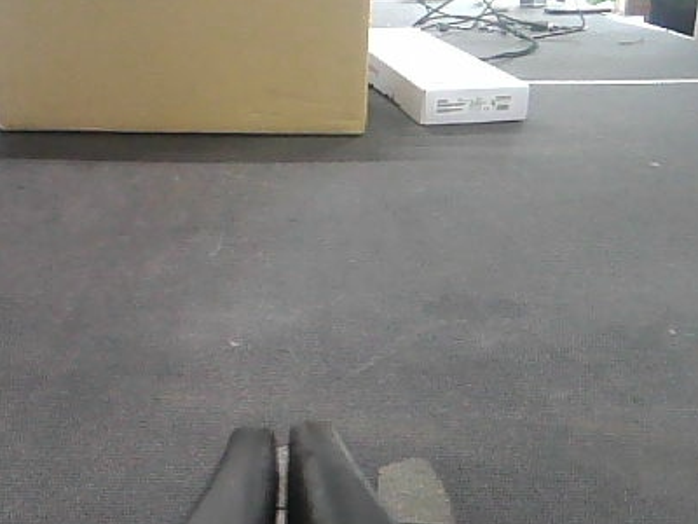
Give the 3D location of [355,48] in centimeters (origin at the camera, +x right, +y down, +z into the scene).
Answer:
(0.6, -24.6, 100.3)

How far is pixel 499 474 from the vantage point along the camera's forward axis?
42.3 cm

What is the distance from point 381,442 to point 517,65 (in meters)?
1.217

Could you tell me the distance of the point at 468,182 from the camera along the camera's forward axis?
87.2 cm

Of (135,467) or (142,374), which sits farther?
(142,374)

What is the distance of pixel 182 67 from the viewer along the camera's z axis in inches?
39.53

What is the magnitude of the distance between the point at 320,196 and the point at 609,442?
436 mm

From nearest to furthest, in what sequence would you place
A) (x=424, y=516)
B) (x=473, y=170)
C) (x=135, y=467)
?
(x=424, y=516) → (x=135, y=467) → (x=473, y=170)

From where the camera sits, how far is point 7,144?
99.3 centimetres

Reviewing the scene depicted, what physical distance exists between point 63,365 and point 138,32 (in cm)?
58.6

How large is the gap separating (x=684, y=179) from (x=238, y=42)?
1.644 ft

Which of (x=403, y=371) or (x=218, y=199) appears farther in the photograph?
(x=218, y=199)

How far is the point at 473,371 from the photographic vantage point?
0.516m

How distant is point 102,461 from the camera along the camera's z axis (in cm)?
41.8

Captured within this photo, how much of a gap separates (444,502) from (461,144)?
685 mm

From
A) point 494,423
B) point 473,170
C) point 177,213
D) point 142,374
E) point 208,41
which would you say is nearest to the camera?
point 494,423

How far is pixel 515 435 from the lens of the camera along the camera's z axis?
0.454 metres

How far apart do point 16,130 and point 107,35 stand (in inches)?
6.46

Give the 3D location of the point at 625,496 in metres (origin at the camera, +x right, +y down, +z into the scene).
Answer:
(0.126, 0.108, 0.410)

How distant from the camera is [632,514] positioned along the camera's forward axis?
0.399 meters

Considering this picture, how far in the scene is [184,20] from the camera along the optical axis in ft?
3.224

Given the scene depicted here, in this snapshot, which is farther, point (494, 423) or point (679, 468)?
point (494, 423)

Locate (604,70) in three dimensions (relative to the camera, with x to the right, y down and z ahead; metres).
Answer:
(0.423, -0.318, 1.489)
